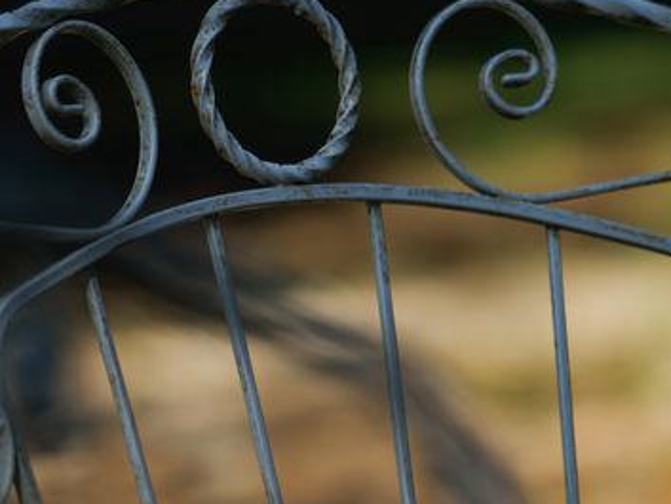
Checking: how far is the spot at (x=352, y=368) from the metal ring located at (x=208, y=86)? Tell me briefly.
Answer: I get 43 centimetres.
Figure out the depth difference between the spot at (x=364, y=445) and the closer metal ring located at (x=208, y=86)
Tell me briefly.
Answer: The spot at (x=364, y=445) sits 38 centimetres further back.
Less than 80 centimetres from the camera: is that where the scrolled metal end located at (x=88, y=115) is?
Answer: No.
What is the distance between the camera and the spot at (x=561, y=25)? Tell me briefly.
Answer: Looks like 185 centimetres.
What's the camera depth reading for the spot at (x=278, y=97)? Tell me briefly.
Answer: The camera is 178 centimetres from the spot at (x=278, y=97).
